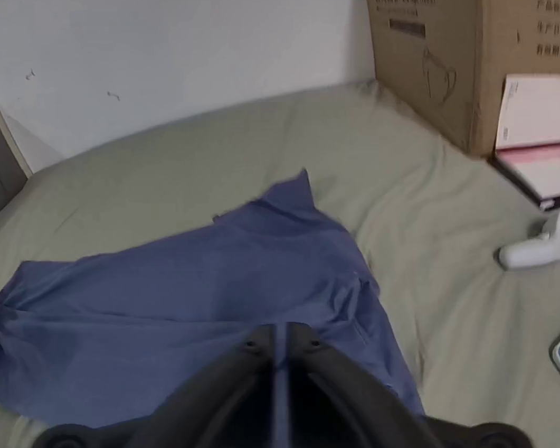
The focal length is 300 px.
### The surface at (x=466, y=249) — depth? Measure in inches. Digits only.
12.9

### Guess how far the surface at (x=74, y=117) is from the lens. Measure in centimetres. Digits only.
93.7

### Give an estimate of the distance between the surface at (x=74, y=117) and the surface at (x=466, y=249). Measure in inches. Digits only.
50.4

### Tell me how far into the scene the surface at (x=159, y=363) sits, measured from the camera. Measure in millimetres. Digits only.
296

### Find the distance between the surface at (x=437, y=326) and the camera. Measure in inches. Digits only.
10.6

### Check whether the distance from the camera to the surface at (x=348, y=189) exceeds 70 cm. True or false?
False.

